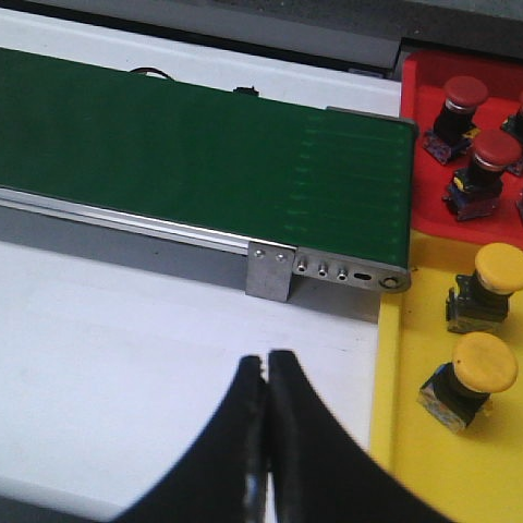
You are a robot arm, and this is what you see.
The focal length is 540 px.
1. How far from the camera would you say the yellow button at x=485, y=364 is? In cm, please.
32 centimetres.
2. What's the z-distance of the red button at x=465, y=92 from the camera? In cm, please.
47 centimetres.
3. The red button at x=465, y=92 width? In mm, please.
35 millimetres.
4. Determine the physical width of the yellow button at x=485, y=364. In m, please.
0.04 metres.
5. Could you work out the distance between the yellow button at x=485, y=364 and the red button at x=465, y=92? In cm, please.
26 centimetres.
